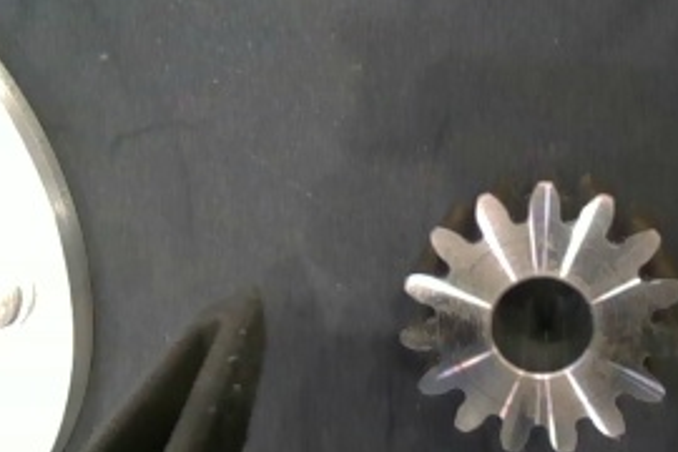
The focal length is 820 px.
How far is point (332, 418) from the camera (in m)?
0.16
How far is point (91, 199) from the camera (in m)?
0.15
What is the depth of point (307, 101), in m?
0.14
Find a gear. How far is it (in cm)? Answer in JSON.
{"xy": [541, 330], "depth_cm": 13.7}
